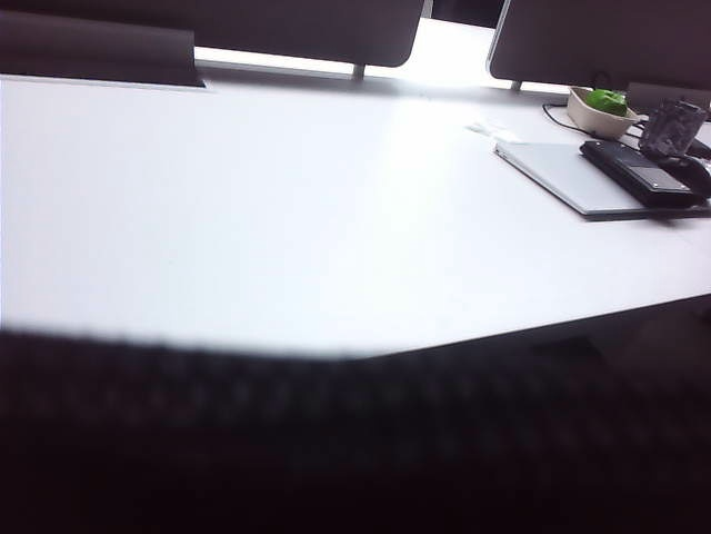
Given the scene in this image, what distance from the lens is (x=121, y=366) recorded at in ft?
1.051

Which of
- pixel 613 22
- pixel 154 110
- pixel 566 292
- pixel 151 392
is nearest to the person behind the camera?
pixel 151 392

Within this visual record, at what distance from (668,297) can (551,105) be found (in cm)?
76.1

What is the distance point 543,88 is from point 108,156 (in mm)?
1105

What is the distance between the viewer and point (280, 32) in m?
0.900

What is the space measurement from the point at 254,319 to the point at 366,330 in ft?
0.282

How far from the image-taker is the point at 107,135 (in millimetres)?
591

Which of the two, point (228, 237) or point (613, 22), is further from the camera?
point (613, 22)

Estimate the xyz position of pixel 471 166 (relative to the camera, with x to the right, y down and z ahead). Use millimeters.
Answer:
(158, -152, 750)

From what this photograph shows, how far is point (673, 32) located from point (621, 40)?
0.164m

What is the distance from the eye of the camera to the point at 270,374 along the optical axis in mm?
340

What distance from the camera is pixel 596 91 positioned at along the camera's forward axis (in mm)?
1052

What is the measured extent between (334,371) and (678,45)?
140.1cm

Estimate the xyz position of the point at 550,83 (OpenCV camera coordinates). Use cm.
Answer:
(44.8, -44.5, 122.4)

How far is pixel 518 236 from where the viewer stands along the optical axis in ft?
1.935

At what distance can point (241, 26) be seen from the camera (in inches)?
34.14

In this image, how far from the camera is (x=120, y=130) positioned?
0.607 m

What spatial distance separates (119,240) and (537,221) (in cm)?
47.2

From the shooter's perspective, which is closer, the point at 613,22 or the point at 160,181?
the point at 160,181

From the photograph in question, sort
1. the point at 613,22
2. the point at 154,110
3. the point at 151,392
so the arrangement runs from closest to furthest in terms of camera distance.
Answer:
the point at 151,392 < the point at 154,110 < the point at 613,22

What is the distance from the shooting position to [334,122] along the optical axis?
78.3 cm

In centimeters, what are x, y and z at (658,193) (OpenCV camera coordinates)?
(41.0, -10.5, 70.8)

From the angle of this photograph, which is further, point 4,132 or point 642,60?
point 642,60
